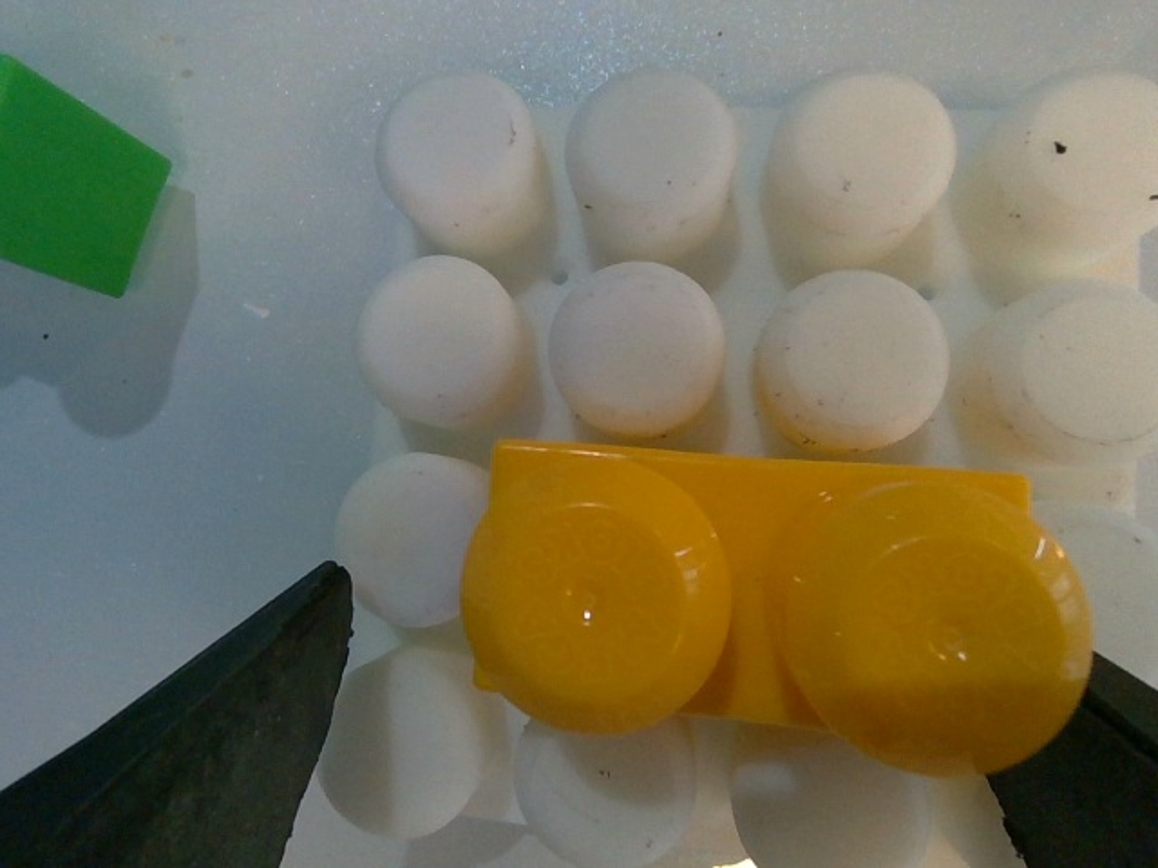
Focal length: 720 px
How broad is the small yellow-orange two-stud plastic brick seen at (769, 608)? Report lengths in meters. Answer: 0.029 m.
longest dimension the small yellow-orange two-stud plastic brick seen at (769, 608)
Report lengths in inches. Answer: 2.3 in.
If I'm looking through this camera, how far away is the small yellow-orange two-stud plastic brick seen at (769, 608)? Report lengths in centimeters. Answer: 7.8 cm.
